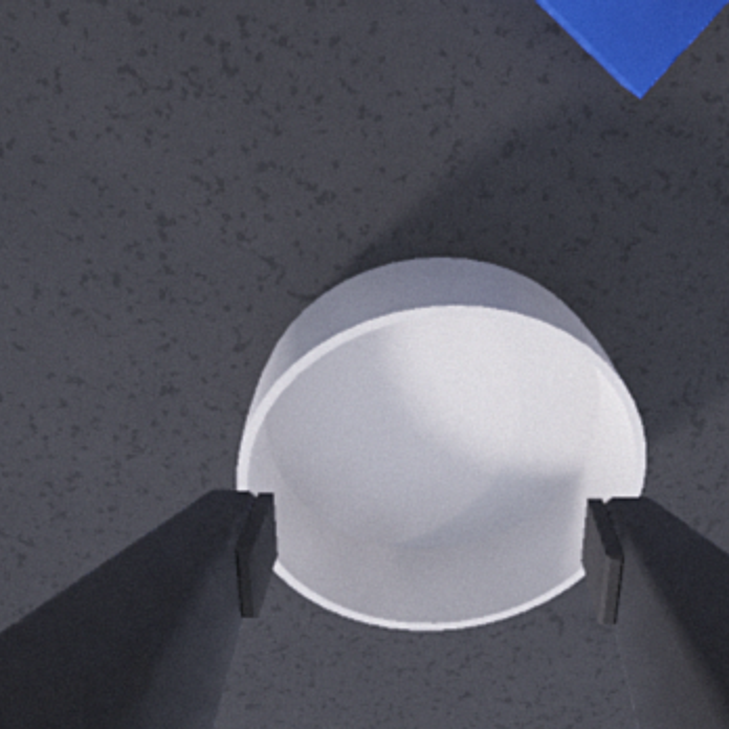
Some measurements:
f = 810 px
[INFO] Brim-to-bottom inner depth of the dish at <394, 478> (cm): 2.3
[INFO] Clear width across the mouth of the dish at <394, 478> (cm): 7.7
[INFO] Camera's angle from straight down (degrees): 30
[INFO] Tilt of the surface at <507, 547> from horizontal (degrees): 85
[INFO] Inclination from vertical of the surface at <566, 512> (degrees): 5
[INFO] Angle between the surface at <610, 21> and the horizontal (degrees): 0
